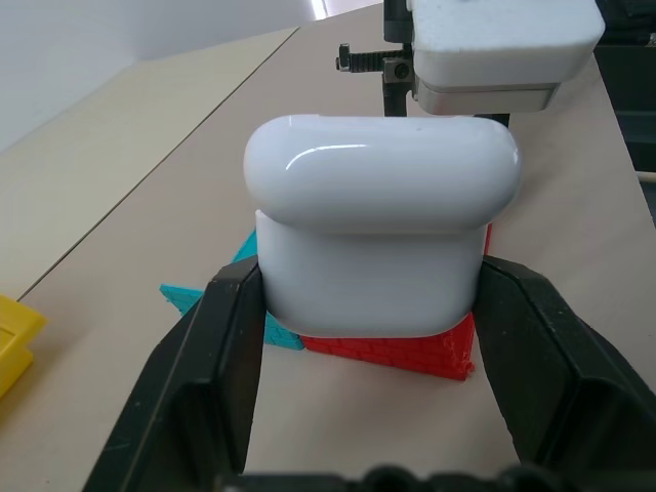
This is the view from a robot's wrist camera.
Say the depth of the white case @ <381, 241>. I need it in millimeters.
81

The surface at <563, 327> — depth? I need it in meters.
0.066

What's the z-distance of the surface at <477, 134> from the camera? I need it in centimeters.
7.0

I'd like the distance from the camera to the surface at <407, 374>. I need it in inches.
6.3

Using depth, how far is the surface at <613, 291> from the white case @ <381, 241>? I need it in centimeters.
13.0

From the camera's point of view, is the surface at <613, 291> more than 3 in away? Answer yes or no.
Yes

